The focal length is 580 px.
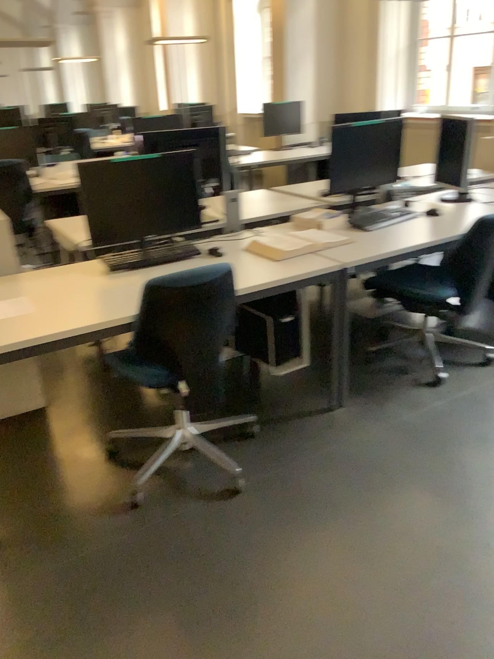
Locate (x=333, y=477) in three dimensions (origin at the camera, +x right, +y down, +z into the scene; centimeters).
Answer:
(34, 59, 231)

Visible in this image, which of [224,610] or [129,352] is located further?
[129,352]

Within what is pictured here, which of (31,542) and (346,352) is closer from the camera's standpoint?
(31,542)

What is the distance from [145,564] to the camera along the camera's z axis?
6.31 ft

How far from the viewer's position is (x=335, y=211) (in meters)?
3.56

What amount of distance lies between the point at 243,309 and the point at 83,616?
1527 millimetres

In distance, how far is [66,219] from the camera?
2768 mm

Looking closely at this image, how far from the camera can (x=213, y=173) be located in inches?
139

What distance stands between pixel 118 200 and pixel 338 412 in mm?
1401

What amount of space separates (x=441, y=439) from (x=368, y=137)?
1615 millimetres

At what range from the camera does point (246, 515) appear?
2126mm

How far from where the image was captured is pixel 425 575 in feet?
6.05

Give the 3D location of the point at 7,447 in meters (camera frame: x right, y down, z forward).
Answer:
(-1.07, 0.53, 2.58)

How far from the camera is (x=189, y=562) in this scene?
193 centimetres

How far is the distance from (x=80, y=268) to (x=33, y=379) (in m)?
0.68

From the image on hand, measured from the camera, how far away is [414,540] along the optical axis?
1985 mm

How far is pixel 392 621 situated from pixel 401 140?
2481mm

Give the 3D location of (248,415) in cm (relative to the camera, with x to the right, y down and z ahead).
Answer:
(1, 37, 255)

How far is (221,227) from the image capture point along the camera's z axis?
3.17 m

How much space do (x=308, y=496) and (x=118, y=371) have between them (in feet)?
2.84

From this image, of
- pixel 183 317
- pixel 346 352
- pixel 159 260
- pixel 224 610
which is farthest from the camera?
pixel 346 352

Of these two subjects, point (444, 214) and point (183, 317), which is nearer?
point (183, 317)

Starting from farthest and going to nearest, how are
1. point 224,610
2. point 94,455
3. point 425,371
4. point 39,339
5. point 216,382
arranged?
point 425,371 → point 94,455 → point 216,382 → point 39,339 → point 224,610
